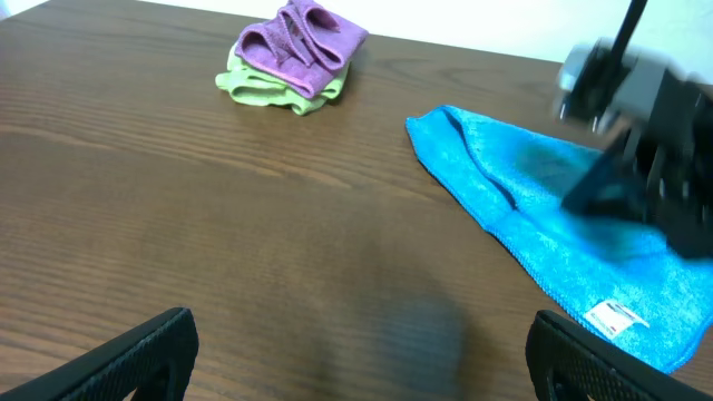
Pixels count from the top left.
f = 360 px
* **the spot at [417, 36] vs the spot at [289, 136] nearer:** the spot at [289, 136]
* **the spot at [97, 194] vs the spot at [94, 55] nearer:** the spot at [97, 194]
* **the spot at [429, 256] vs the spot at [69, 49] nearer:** the spot at [429, 256]
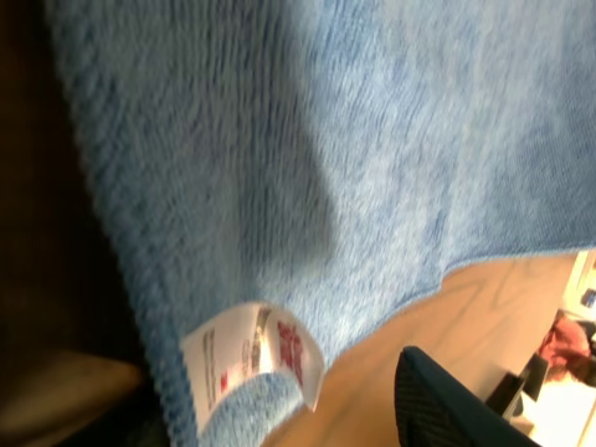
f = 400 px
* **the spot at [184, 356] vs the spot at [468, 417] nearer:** the spot at [468, 417]
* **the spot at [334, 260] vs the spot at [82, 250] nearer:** the spot at [82, 250]
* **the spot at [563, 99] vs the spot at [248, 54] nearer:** the spot at [248, 54]
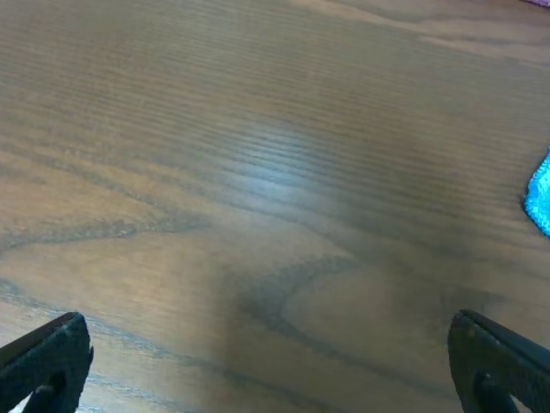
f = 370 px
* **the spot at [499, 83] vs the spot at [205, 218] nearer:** the spot at [205, 218]
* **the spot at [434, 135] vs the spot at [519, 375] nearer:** the spot at [519, 375]
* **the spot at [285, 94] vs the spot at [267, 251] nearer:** the spot at [267, 251]
